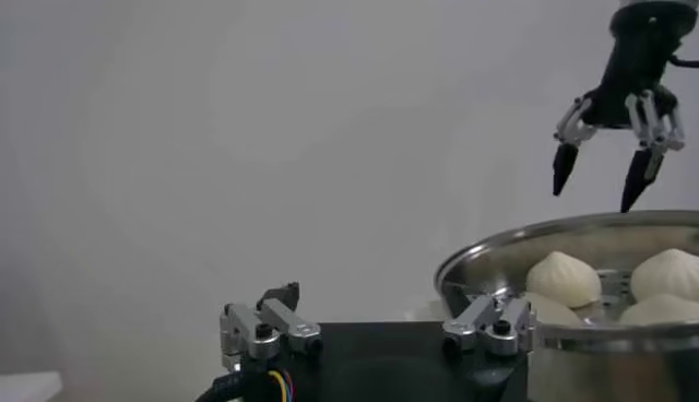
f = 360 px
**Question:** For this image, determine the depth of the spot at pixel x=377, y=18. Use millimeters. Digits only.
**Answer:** 618

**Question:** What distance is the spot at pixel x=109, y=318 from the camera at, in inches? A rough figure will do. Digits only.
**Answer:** 26

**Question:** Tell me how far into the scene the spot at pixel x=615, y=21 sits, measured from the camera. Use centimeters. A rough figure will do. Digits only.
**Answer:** 37

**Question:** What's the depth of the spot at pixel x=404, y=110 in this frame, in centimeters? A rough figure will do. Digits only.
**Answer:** 64

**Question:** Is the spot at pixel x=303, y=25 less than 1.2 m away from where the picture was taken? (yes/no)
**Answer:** Yes.

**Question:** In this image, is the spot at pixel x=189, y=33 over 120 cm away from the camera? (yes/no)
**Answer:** No.

